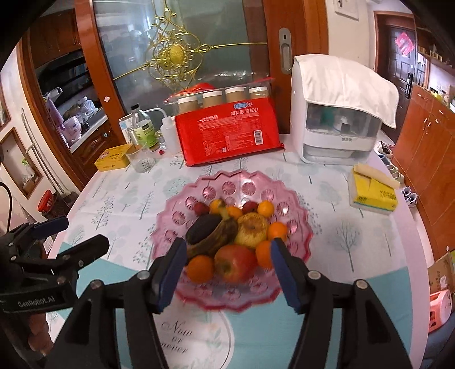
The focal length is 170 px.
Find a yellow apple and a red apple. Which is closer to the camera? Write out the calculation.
Yellow apple: pixel (252, 228), depth ≈ 28.6 cm
Red apple: pixel (234, 262), depth ≈ 23.7 cm
Compare the depths: 23.7 < 28.6
Closer to the camera: red apple
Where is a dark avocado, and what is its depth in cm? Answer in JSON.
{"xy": [203, 227], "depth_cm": 30.6}
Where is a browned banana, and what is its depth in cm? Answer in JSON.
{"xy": [215, 240], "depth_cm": 27.3}
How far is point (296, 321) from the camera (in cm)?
21.9
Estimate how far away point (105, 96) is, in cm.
51.9
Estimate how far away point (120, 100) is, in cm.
55.4
